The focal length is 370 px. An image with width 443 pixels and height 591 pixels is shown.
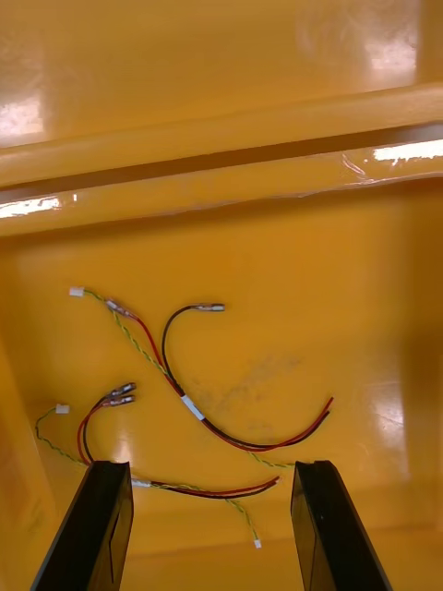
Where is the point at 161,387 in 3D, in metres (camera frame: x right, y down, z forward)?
(-0.037, 0.064, 0.254)

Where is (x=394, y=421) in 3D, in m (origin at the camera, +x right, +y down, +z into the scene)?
(0.132, 0.092, 0.263)

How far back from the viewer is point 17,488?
246 mm

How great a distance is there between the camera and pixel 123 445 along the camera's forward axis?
0.874 ft

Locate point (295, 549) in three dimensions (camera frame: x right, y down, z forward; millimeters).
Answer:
(64, 199, 281)

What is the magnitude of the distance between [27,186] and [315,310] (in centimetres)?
17.9

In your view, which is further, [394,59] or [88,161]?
[394,59]

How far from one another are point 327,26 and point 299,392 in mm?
223

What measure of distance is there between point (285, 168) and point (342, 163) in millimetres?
24

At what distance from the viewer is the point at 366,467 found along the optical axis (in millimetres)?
274

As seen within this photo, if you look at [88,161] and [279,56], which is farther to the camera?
[279,56]

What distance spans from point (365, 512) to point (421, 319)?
6.45 inches

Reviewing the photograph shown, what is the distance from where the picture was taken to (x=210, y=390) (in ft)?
0.836

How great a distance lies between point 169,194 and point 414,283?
173 millimetres

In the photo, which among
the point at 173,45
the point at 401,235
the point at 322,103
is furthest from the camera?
the point at 401,235

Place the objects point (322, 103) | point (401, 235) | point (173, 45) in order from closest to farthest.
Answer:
1. point (322, 103)
2. point (173, 45)
3. point (401, 235)

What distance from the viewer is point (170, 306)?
9.38 inches

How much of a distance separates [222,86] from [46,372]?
8.45 inches

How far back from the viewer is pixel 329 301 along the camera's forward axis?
238 millimetres

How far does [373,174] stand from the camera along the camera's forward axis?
0.508 feet

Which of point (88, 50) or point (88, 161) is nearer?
point (88, 161)

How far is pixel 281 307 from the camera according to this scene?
0.239 metres

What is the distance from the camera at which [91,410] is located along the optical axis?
0.845ft
